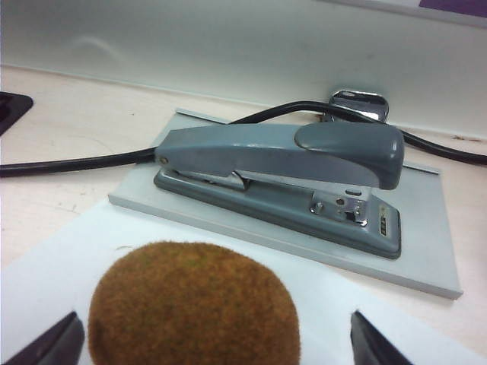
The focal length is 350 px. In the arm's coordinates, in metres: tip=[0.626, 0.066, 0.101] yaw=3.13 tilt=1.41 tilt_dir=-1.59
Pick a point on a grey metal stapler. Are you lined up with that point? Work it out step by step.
Grey metal stapler: pixel (305, 179)
Going straight down, the gripper lands at: (215, 316)
Error right in the picture ≈ 0.036 m
Error up in the picture ≈ 0.078 m
Picture right, in the arm's axes = (cos(yaw), sin(yaw)) = (cos(3.13), sin(3.13)) = (-1.000, 0.012)
Picture up, in the arm's axes = (-sin(yaw), cos(yaw)) = (-0.012, -1.000)
Move = error right × picture right + error up × picture up = 0.036 × (-1.000, 0.012) + 0.078 × (-0.012, -1.000) = (-0.037, -0.078) m
Target = tip + move = (0.626, 0.066) + (-0.037, -0.078) = (0.589, -0.012) m
Length of the move = √((-0.037)² + (-0.078)²) = 0.086 m
Lined up (within 0.02 m)? 0.086 ≥ 0.02, so no
